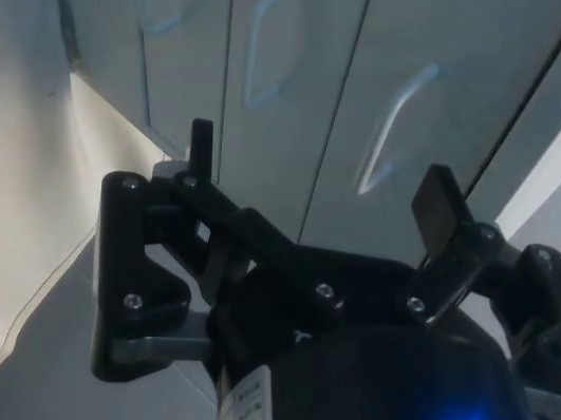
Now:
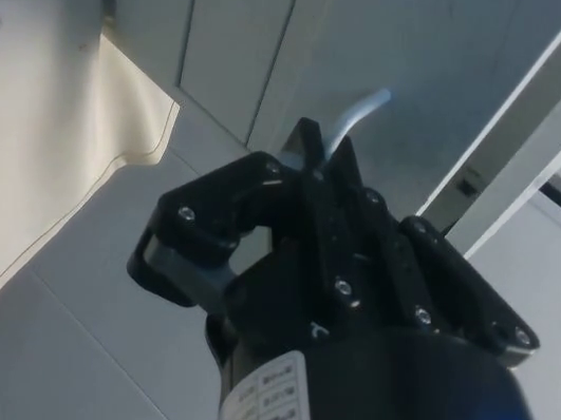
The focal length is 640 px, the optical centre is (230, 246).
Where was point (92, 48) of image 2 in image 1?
[63, 93]
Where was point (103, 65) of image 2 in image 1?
[79, 105]
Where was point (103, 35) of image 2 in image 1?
[72, 75]
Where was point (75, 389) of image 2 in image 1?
[135, 389]
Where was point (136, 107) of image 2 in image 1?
[128, 135]
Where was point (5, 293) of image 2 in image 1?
[63, 299]
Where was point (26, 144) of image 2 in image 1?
[18, 190]
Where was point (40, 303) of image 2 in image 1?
[95, 307]
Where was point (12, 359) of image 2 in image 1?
[74, 362]
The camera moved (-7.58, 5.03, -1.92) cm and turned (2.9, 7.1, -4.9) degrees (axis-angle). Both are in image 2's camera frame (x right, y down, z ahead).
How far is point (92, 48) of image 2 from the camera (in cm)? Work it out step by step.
In image 1: (63, 93)
Lens distortion: small
Without the rotation = (63, 93) rotated by (-2.9, -7.1, 4.9) degrees = (-9, 104)
Parallax in x = -9 - 92 = -101 px
Pixels from centre = -9 - 230 = -239 px
Depth = (focal length * move right - pixels from centre * move ahead) / parallax = (640 * (-7.58) - (-239) * (-1.92)) / (-101) = (-4851.2 - 458.88) / (-101) = -5310.08 / (-101) = 52.6 cm
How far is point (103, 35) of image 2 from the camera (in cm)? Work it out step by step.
In image 1: (72, 75)
Lens distortion: small
Without the rotation = (72, 75) rotated by (-2.9, -7.1, 4.9) degrees = (2, 87)
Parallax in x = 2 - 103 = -101 px
Pixels from centre = 2 - 230 = -228 px
Depth = (focal length * move right - pixels from centre * move ahead) / parallax = (640 * (-7.58) - (-228) * (-1.92)) / (-101) = (-4851.2 - 437.76) / (-101) = -5288.96 / (-101) = 52.4 cm
